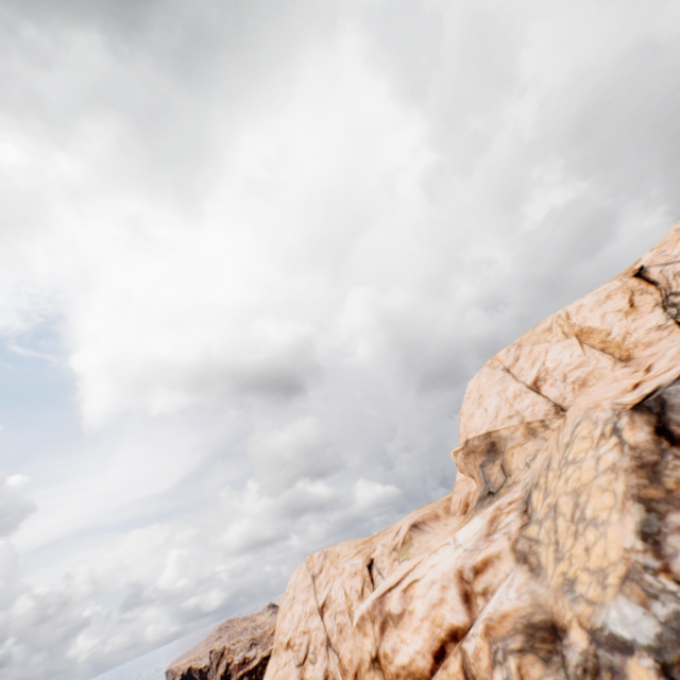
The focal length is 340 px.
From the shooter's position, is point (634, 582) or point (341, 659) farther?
point (341, 659)

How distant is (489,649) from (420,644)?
13.4 feet

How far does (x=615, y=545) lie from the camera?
9.47 meters

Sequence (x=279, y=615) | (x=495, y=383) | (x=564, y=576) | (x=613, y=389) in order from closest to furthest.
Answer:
(x=564, y=576)
(x=613, y=389)
(x=495, y=383)
(x=279, y=615)

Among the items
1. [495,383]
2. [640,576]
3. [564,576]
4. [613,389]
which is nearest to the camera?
[640,576]

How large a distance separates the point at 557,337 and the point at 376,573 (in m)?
30.6

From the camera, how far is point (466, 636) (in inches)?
473

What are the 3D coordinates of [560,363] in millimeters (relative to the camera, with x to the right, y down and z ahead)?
(20720, 2247, 31953)

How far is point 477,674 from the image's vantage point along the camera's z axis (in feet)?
37.1

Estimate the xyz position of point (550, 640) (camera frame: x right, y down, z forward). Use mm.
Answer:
(6252, 8897, 10078)

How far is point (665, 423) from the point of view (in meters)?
10.2

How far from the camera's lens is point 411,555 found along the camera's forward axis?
103ft

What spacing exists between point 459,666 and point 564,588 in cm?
488

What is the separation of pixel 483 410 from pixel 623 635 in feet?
101

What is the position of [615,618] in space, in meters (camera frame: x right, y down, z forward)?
(6.99, 7.07, 8.62)

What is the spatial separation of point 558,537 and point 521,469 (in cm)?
1680

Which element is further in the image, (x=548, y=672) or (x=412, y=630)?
(x=412, y=630)

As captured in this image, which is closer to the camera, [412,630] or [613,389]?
[613,389]

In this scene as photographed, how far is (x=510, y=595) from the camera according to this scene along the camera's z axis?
1163 cm

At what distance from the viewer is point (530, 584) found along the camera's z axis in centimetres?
1157

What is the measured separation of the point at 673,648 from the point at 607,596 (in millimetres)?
1753

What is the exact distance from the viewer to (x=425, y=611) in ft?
46.9

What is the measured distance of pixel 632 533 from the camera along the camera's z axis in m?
9.16
